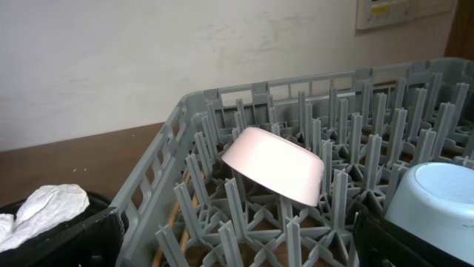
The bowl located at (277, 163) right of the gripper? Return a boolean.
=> true
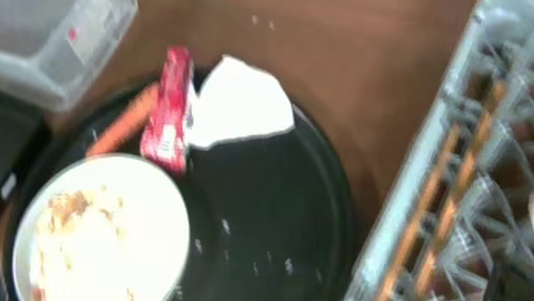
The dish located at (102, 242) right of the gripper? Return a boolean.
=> false
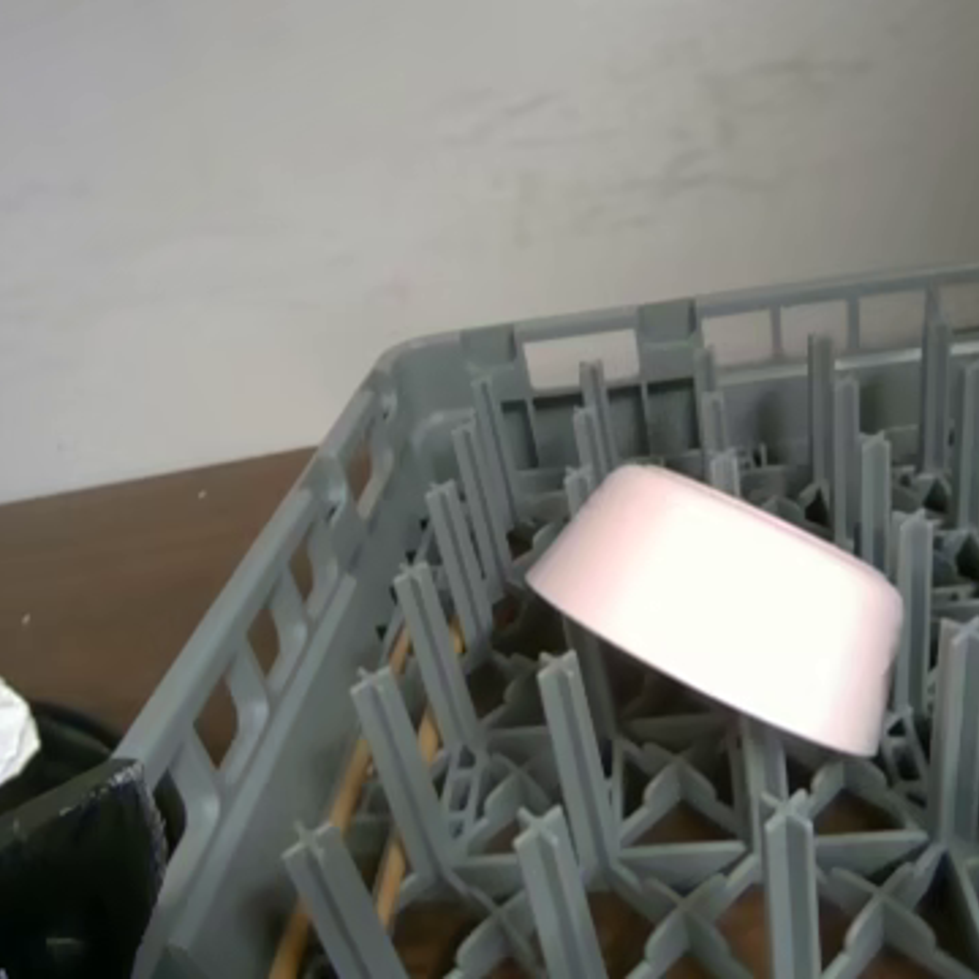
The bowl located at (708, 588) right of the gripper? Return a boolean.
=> true
